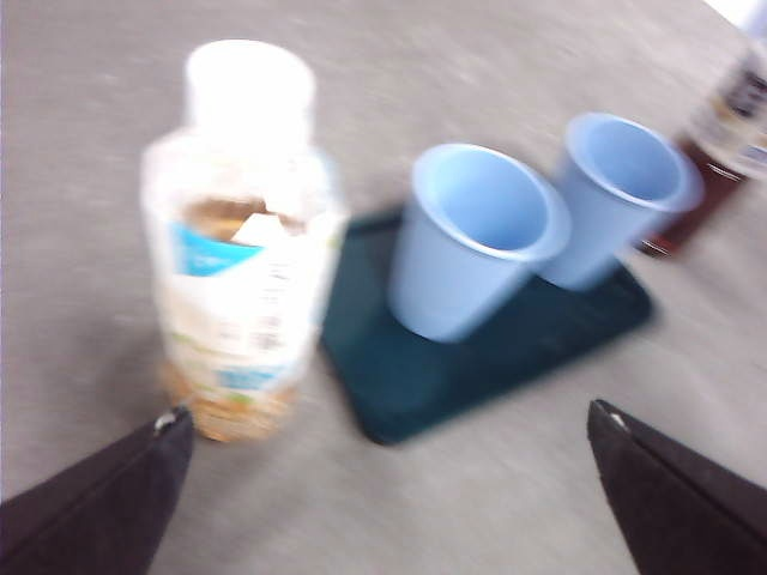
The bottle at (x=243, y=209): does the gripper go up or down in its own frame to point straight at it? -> Up.
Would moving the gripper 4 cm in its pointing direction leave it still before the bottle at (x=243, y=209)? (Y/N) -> Y.
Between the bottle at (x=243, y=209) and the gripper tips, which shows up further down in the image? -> The gripper tips.
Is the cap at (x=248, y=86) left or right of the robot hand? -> Left.
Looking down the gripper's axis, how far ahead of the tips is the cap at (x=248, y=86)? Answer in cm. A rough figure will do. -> 5 cm.
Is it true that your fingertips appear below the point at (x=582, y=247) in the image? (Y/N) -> Y.
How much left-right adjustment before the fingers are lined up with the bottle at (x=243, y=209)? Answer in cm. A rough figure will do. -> 5 cm to the left.
